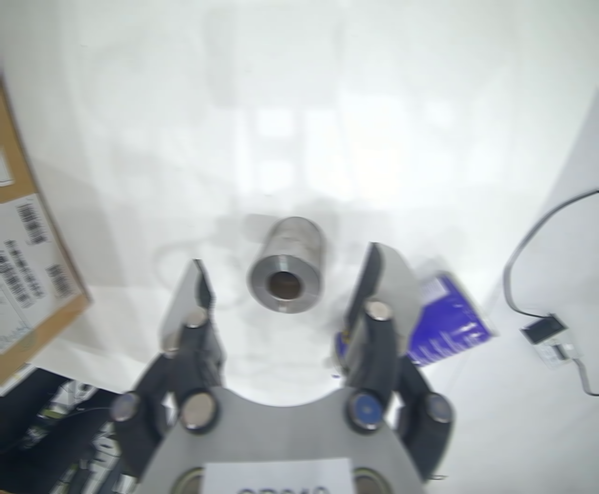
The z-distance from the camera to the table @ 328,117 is 11.7 cm.
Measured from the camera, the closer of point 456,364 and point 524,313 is point 524,313.
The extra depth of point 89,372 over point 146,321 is 8.7 cm.
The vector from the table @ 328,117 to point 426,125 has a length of 5.1 cm.
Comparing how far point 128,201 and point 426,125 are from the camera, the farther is point 128,201.
